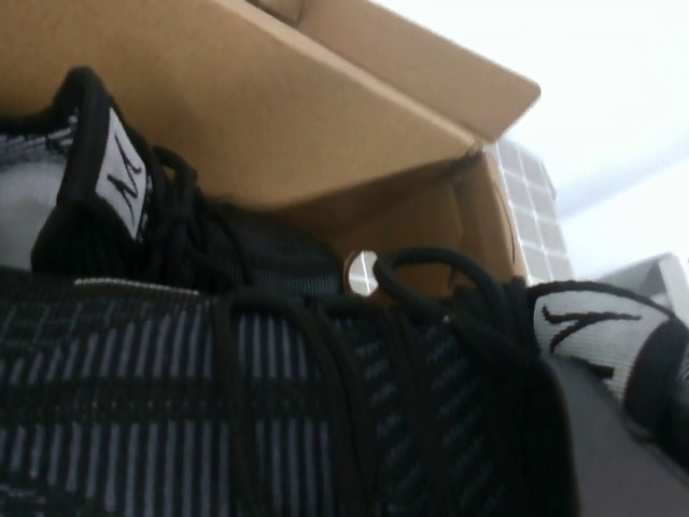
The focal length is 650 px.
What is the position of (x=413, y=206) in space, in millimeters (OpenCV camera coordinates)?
(37, -31, 325)

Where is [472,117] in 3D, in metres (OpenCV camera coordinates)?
(0.061, -0.069, 0.302)

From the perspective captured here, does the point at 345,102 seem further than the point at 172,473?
Yes

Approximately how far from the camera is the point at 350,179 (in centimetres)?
29.8

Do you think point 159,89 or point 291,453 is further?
point 159,89

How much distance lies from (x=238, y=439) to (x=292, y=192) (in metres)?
0.230

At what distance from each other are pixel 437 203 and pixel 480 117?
4.4 centimetres

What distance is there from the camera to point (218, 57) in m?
0.224

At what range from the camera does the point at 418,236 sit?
12.57 inches

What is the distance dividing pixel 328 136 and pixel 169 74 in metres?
0.071

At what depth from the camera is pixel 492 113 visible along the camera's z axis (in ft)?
0.998

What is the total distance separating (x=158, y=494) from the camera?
5.9 cm

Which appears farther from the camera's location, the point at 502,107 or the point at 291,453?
the point at 502,107

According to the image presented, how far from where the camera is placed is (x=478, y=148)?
304 millimetres

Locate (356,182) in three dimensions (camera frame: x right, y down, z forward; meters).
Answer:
(0.008, -0.039, 0.301)

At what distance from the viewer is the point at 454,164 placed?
0.305m

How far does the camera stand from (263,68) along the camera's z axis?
0.763ft

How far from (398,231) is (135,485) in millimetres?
273

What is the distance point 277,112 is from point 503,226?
0.113m

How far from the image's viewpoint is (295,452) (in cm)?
8.2

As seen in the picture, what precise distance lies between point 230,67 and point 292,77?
0.023m
